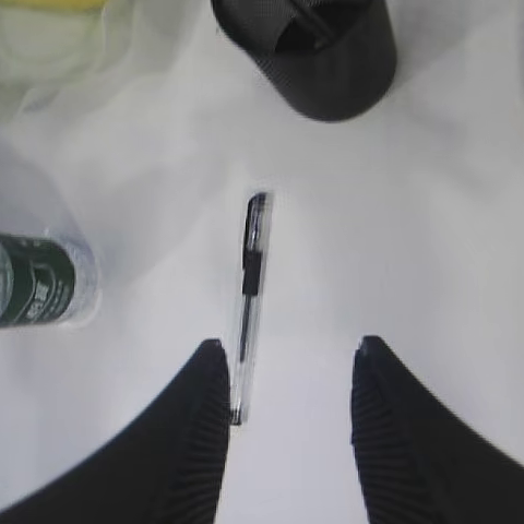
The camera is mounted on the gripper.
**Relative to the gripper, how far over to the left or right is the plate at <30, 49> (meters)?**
0.190 m to the left

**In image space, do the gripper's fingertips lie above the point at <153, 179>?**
no

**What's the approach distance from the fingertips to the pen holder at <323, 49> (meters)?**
0.159 m

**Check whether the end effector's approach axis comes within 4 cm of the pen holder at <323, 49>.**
no

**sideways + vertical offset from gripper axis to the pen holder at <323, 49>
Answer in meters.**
0.020 m to the right, 0.051 m up

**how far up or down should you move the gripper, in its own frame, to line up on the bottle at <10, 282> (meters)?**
0.071 m down

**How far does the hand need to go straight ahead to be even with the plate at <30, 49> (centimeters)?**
34.2 cm

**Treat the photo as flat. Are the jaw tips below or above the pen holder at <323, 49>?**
below

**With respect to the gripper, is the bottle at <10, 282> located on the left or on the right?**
left

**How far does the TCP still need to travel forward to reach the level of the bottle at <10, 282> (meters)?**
0.167 m

